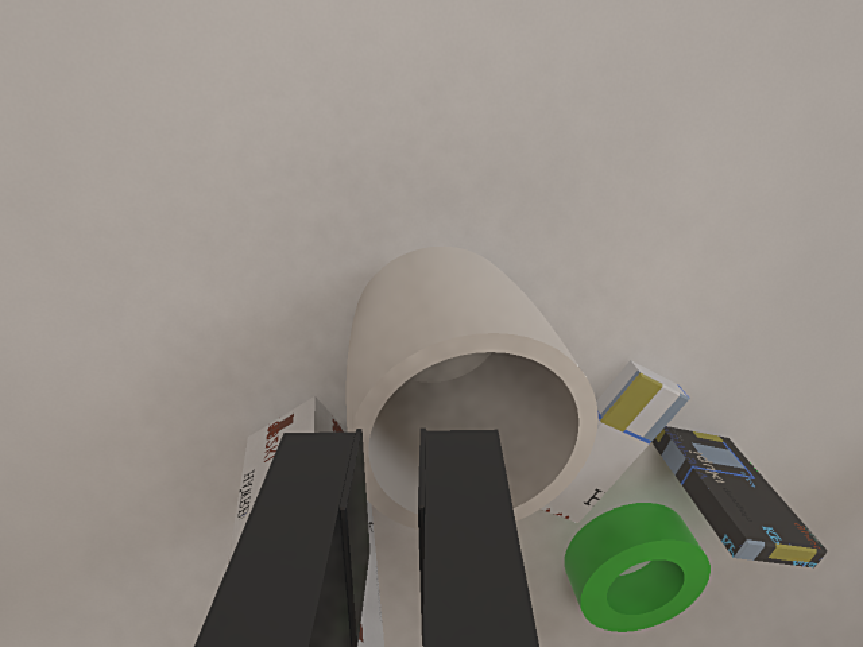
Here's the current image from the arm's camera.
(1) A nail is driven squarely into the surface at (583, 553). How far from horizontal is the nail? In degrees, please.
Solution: 0
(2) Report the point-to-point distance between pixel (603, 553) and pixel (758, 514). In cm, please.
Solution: 6.1
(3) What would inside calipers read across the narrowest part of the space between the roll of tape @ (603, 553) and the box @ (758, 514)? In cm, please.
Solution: 2.9
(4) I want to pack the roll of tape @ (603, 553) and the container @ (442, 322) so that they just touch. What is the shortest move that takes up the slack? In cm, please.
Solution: 8.7
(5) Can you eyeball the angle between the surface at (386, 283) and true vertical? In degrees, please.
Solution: 6
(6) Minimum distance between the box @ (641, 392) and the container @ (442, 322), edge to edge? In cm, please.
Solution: 4.0
